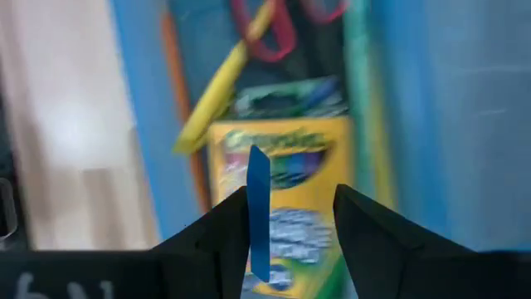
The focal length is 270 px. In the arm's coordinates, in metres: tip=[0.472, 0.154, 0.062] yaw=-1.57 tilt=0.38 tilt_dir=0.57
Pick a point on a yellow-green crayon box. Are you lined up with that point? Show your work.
Yellow-green crayon box: at (286, 187)
Where the gripper would land: (299, 186)
Error right in the image ≈ -0.006 m
Error up in the image ≈ 0.000 m
Image right, in the arm's axes = (cos(yaw), sin(yaw)) = (cos(-1.57), sin(-1.57)) = (0.001, -1.000)
Image up, in the arm's axes = (-sin(yaw), cos(yaw)) = (1.000, 0.001)
Move = error right × image right + error up × image up = -0.006 × (0.001, -1.000) + 0.000 × (1.000, 0.001) = (0.000, 0.006) m
New position = tip + move = (0.472, 0.154) + (0.000, 0.006) = (0.472, 0.160) m
Distance to move = √(0.000² + 0.006²) = 0.006 m
Lined up (within 0.02 m)? 0.006 < 0.02, so yes
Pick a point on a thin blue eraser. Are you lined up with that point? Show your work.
Thin blue eraser: at (259, 208)
Where the gripper would land: (299, 186)
Error right in the image ≈ -0.010 m
Error up in the image ≈ 0.000 m
Image right, in the arm's axes = (cos(yaw), sin(yaw)) = (cos(-1.57), sin(-1.57)) = (0.001, -1.000)
Image up, in the arm's axes = (-sin(yaw), cos(yaw)) = (1.000, 0.001)
Move = error right × image right + error up × image up = -0.010 × (0.001, -1.000) + 0.000 × (1.000, 0.001) = (0.000, 0.010) m
New position = tip + move = (0.472, 0.154) + (0.000, 0.010) = (0.472, 0.164) m
Distance to move = √(0.000² + 0.010²) = 0.010 m
Lined up (within 0.02 m)? 0.010 < 0.02, so yes
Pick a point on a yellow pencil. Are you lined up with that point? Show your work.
Yellow pencil: at (214, 92)
Where the gripper would land: (299, 186)
Error right in the image ≈ -0.054 m
Error up in the image ≈ 0.051 m
Image right, in the arm's axes = (cos(yaw), sin(yaw)) = (cos(-1.57), sin(-1.57)) = (0.001, -1.000)
Image up, in the arm's axes = (-sin(yaw), cos(yaw)) = (1.000, 0.001)
Move = error right × image right + error up × image up = -0.054 × (0.001, -1.000) + 0.051 × (1.000, 0.001) = (0.051, 0.054) m
New position = tip + move = (0.472, 0.154) + (0.051, 0.054) = (0.523, 0.208) m
Distance to move = √(0.051² + 0.054²) = 0.074 m
Lined up (within 0.02 m)? 0.074 ≥ 0.02, so no
